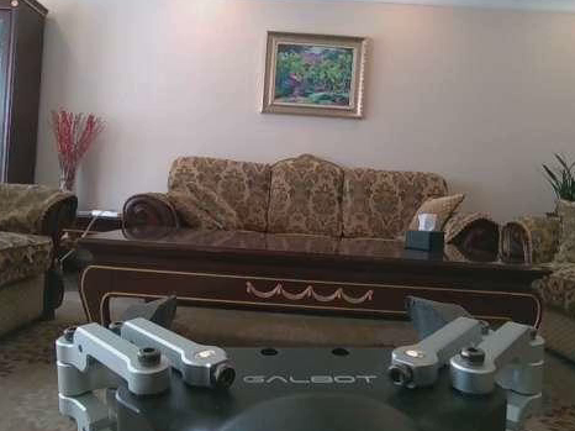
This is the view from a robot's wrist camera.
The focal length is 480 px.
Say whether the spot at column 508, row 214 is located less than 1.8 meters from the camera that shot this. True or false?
false
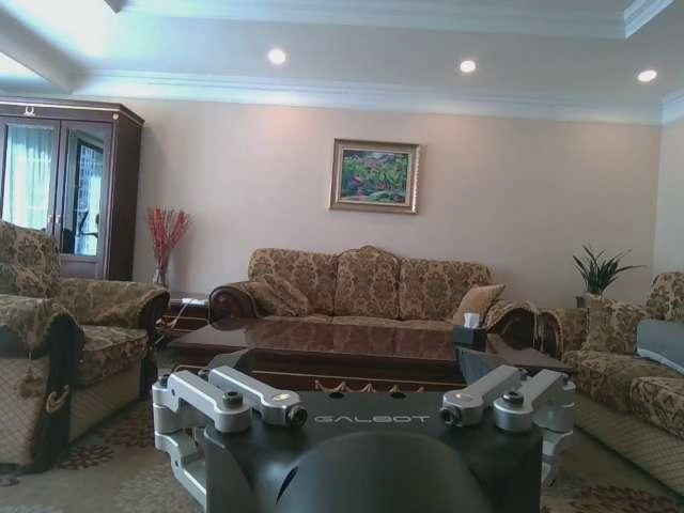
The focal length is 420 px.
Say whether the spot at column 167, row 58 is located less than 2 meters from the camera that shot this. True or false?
false
